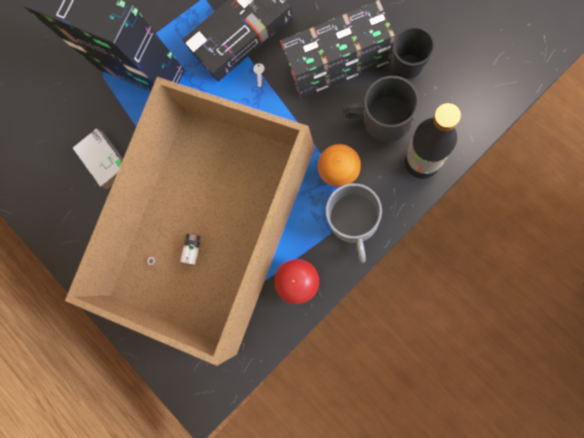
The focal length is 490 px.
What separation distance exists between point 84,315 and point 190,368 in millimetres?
345

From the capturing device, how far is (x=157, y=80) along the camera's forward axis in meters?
0.78

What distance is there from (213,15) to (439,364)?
128.0 centimetres

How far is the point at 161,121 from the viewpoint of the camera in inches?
32.62

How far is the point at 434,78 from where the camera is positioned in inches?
33.47

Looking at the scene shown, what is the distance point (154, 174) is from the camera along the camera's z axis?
87.0 centimetres

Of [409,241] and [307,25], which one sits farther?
[409,241]

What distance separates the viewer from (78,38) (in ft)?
2.50

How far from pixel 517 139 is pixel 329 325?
0.90 metres

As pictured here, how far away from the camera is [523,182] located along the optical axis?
1.65 metres

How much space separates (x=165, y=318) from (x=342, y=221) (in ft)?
1.15

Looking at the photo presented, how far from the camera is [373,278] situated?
1670 mm

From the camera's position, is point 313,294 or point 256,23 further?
point 256,23

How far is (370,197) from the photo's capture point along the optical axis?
79.7cm

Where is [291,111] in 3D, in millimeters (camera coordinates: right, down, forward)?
(-1, -192, 875)

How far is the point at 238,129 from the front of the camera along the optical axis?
2.883 ft

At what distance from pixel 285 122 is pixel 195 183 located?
0.22m

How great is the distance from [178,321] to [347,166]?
1.287 feet

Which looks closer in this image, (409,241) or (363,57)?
(363,57)

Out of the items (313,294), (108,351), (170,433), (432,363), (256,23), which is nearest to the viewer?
(313,294)

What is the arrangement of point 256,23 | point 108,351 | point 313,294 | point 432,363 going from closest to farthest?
point 313,294 < point 256,23 < point 108,351 < point 432,363

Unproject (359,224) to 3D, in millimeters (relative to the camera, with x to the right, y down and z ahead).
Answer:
(115, 10, 827)

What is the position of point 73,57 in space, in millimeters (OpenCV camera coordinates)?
(-423, -312, 946)
